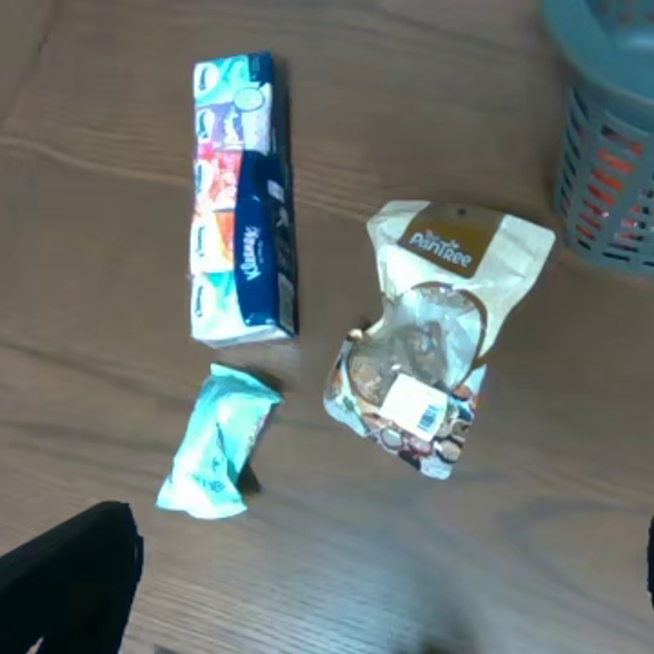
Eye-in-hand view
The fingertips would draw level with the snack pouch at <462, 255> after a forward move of 37.7 cm.
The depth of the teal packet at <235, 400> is 46.0 cm.
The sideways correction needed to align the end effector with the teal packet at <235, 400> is 12.2 cm to the left.
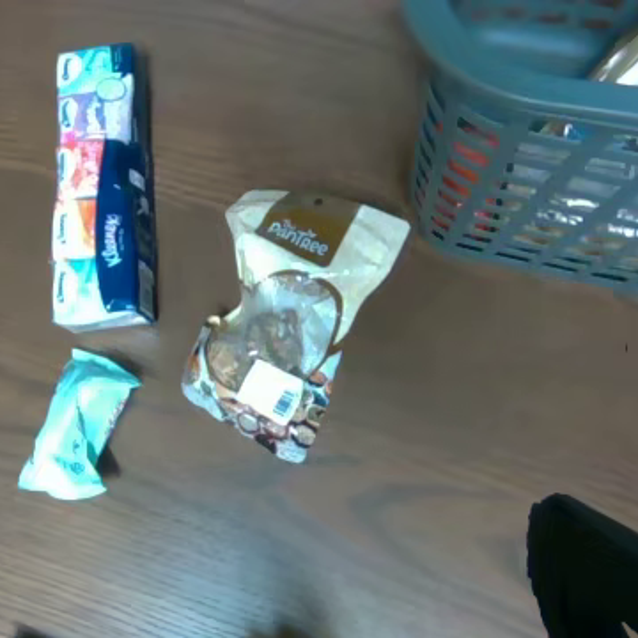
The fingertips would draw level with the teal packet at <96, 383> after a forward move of 31.8 cm.
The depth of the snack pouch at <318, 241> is 47.0 cm.
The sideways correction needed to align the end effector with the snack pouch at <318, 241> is 5.6 cm to the right.
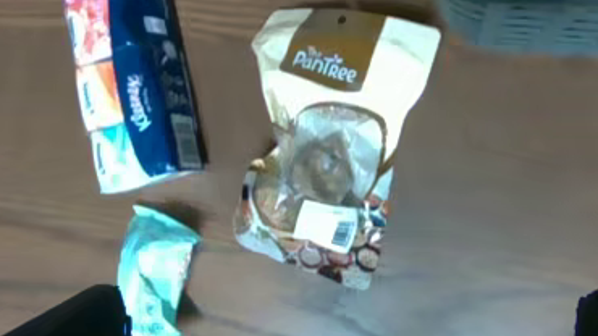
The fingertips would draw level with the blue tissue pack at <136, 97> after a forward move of 31.7 cm.
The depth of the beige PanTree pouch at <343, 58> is 40.6 cm.
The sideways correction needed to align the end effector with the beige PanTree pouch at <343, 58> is 0.5 cm to the left.
